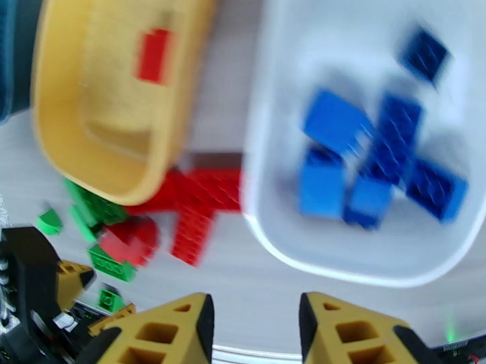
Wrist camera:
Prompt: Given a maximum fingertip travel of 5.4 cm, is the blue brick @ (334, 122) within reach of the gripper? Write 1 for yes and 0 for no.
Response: 0

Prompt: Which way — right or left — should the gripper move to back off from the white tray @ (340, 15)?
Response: Left.

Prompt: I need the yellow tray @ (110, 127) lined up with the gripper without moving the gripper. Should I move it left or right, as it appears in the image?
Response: Right.

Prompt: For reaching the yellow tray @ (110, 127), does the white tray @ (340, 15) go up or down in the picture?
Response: Down.

